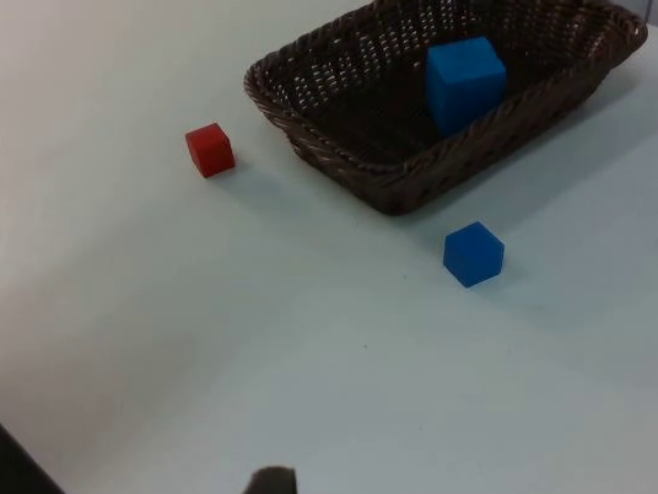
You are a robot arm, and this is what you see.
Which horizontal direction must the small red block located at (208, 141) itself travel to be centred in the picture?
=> right
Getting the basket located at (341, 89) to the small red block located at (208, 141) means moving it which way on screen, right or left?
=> left
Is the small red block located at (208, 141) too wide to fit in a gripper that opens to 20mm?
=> yes
